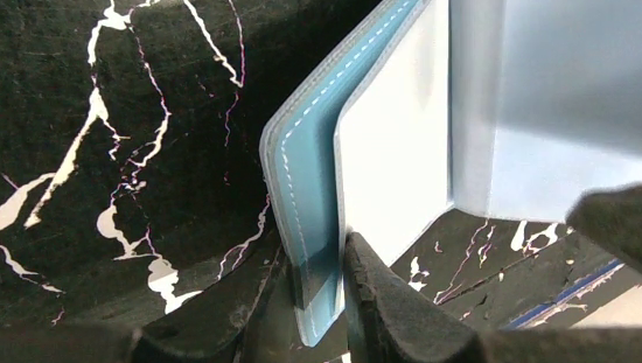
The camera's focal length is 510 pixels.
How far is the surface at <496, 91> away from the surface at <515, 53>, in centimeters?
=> ~1.3 centimeters
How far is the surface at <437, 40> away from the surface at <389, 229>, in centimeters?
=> ~5.8 centimeters
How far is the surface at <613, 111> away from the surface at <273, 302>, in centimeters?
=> ~11.1 centimeters
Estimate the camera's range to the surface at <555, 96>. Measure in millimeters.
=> Its depth is about 145 millimeters.
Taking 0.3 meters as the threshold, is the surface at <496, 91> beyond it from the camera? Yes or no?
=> no
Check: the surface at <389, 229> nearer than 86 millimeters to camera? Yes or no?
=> no
